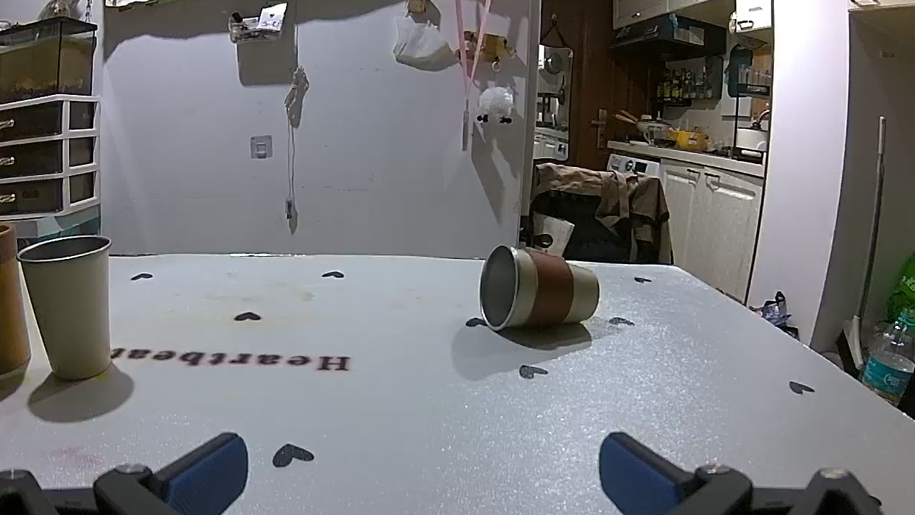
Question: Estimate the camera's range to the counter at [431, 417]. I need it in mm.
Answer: 365

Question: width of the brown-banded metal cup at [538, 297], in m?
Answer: 0.073

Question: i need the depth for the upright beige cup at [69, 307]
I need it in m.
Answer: 0.349

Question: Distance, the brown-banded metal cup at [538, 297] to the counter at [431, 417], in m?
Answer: 0.181

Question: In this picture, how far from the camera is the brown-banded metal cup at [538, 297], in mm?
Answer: 493

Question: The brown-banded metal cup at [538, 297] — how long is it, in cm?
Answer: 12.2

